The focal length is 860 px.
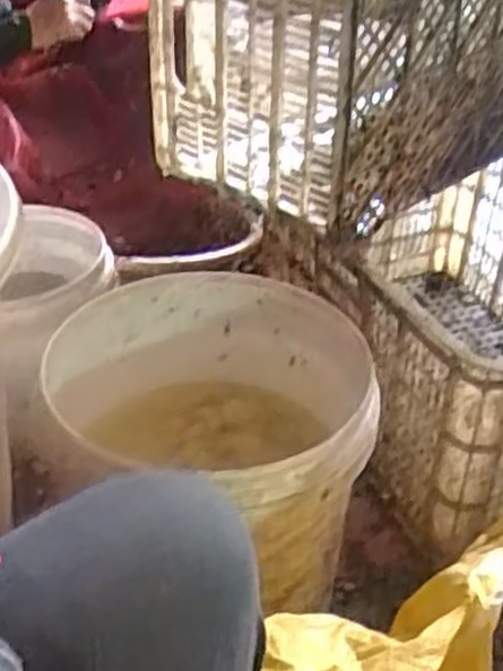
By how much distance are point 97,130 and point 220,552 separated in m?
1.13

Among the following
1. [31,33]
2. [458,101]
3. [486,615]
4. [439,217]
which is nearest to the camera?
[486,615]

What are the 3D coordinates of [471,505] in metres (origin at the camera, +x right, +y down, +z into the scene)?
(0.255, 0.196, 0.997)

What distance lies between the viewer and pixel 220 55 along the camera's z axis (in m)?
1.00

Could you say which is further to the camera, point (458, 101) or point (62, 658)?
point (458, 101)

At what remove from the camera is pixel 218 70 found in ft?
3.38

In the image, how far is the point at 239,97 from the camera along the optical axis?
3.367 ft

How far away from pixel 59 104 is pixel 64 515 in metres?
1.12

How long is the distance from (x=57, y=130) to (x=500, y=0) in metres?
0.80

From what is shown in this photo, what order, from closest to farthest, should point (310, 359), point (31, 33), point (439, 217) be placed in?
point (310, 359) < point (31, 33) < point (439, 217)

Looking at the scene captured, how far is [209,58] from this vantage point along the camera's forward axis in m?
1.04

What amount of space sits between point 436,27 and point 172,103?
35.3 cm

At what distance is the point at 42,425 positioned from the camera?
1082mm

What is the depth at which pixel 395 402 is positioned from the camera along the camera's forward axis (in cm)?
108.4

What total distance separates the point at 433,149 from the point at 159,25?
1.213 ft

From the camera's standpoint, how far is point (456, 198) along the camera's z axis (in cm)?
146.3

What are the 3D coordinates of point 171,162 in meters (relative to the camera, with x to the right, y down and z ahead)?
(-0.109, -0.236, 1.167)

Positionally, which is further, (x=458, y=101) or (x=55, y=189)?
(x=55, y=189)

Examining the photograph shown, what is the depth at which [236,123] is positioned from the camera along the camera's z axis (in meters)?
1.05

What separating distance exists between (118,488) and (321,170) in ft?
1.83

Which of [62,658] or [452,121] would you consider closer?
[62,658]

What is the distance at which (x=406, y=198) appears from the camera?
1.07m

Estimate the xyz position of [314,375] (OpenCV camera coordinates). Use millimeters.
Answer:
(69, 43, 936)
